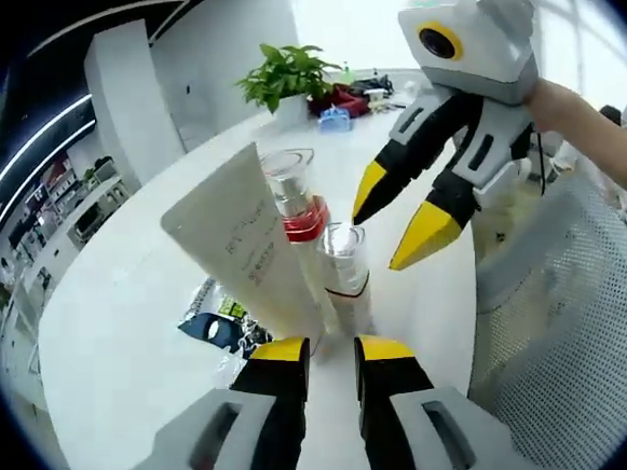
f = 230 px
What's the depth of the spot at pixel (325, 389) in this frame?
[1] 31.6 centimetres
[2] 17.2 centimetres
[2]
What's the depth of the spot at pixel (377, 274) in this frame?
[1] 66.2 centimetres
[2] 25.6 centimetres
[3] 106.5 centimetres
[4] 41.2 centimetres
[2]
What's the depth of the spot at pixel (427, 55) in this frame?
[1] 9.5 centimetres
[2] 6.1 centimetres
[1]
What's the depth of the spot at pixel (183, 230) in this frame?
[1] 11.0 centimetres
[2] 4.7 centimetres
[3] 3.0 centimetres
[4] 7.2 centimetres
[4]
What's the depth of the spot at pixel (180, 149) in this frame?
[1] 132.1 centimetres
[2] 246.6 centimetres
[2]
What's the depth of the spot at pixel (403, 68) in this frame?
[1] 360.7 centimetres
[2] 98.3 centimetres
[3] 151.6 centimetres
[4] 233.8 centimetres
[3]
